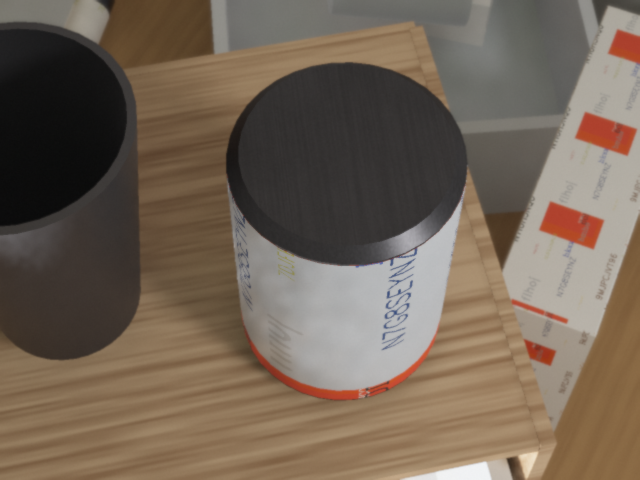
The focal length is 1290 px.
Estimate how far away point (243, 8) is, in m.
1.16
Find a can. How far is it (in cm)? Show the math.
Location: (344, 225)
Edges: (234, 243), (458, 218)
Size in the image = sqrt((458 - 234)^2 + (243 - 218)^2) = 225 px
True size: about 7.2 cm
Distance from the camera = focal length * true size / size in the image = 1290 * 7.2 / 225 = 41.3 cm
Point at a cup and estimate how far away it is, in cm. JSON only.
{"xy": [47, 169], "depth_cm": 46.7}
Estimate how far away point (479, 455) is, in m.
0.46
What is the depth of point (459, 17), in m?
1.04
